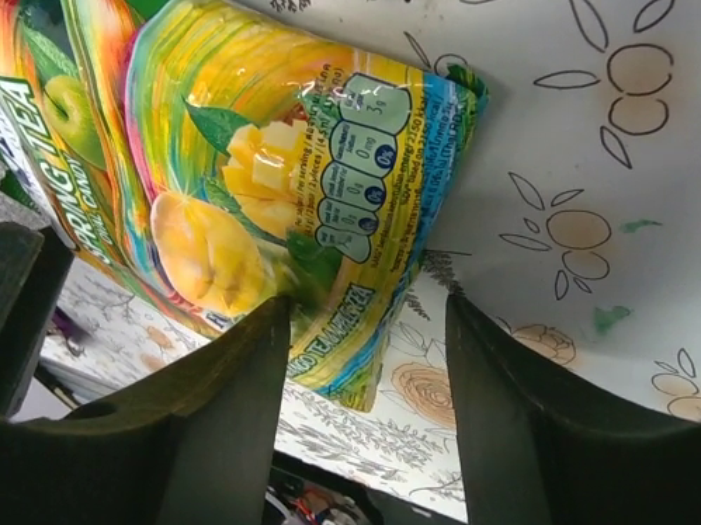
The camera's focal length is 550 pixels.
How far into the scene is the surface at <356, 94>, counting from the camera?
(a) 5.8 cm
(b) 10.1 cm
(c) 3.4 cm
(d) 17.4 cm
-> (b)
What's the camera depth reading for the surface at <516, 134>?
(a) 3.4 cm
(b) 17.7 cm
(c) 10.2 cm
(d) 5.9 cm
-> (c)
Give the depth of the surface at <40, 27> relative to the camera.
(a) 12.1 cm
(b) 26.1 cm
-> (a)
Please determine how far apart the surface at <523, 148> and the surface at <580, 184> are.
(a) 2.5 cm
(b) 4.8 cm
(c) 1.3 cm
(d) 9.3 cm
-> (c)
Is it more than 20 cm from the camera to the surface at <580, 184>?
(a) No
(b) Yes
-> (a)
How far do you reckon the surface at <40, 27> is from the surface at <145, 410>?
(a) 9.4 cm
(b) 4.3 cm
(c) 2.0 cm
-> (a)
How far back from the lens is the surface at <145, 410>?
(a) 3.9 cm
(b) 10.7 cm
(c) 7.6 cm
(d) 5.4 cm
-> (c)
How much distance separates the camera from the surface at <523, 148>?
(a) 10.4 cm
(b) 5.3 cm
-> (a)
